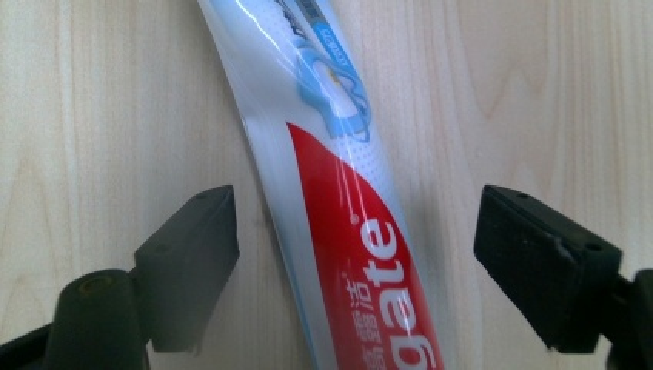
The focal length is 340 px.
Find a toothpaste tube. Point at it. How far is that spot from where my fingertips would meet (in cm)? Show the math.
Where the fingertips would meet: at (352, 204), depth ~ 11.2 cm
Toothpaste tube: at (296, 84), depth ~ 9.3 cm
Forward = object depth - fingertip depth = 9.3 - 11.2 = -1.9 cm
Right of the fingertips ~ -1.7 cm
Down from the fingertips ~ -3.5 cm
Distance = sqrt(forward**2 + right**2 + down**2) = sqrt((-1.9)**2 + (-1.7)**2 + (-3.5)**2) = 4.3 cm
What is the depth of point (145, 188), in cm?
12.1
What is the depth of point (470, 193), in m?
0.13
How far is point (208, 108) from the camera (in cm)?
12.4
